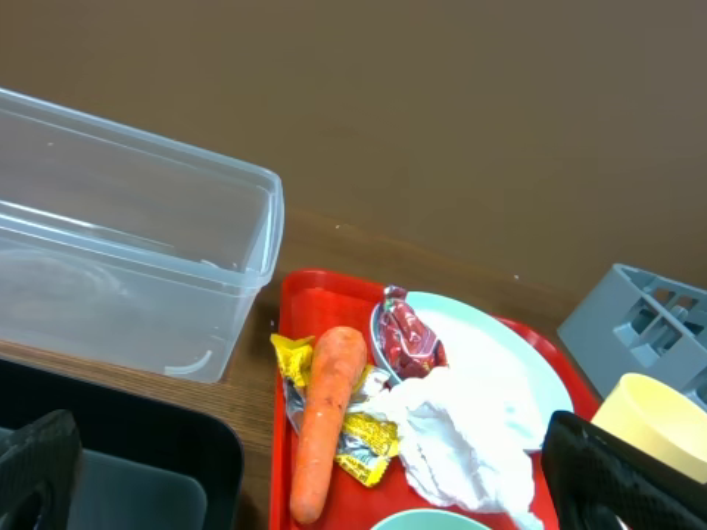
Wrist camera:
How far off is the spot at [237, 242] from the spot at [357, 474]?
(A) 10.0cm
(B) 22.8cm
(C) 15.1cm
(B) 22.8cm
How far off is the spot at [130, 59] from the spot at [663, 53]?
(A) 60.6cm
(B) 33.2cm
(A) 60.6cm
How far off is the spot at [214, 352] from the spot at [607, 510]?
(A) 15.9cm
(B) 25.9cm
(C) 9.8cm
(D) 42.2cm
(B) 25.9cm
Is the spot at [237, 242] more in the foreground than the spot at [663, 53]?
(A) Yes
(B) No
(A) Yes
